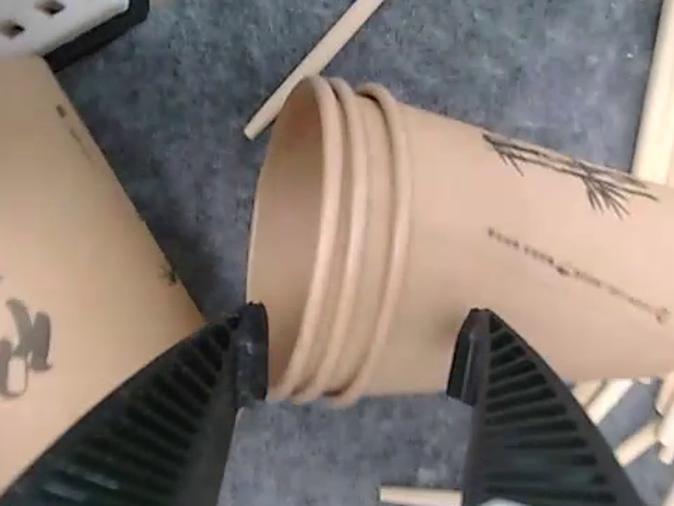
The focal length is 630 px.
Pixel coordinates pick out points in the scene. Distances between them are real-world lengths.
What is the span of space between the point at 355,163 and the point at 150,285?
0.053 metres

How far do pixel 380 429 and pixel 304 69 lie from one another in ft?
0.384

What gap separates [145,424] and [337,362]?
48 millimetres

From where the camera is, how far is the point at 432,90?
0.586 feet

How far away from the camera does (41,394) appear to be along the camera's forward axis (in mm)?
121

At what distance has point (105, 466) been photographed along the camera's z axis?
87mm

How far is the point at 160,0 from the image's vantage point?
16.3 centimetres

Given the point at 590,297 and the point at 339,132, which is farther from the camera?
the point at 590,297

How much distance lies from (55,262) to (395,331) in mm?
71

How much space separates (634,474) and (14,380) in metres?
0.205

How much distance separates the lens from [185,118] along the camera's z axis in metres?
0.172

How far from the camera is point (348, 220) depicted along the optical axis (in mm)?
126

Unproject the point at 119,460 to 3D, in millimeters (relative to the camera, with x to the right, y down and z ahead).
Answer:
(-30, 29, 88)

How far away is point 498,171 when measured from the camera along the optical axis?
14.5 cm

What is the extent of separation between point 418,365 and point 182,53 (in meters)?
0.102

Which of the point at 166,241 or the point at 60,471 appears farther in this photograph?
the point at 166,241

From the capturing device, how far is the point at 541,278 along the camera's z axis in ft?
0.488

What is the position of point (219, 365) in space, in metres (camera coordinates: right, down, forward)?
(-0.021, 0.020, 0.112)

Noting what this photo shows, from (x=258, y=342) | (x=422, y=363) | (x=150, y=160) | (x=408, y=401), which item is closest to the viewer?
(x=258, y=342)

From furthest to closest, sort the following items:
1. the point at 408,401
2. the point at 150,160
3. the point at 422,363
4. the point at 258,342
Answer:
the point at 408,401 > the point at 150,160 > the point at 422,363 > the point at 258,342

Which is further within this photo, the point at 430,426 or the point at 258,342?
the point at 430,426

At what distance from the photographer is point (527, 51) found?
179 mm

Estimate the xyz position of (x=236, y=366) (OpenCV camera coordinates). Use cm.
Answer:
(-1.9, 2.1, 11.7)
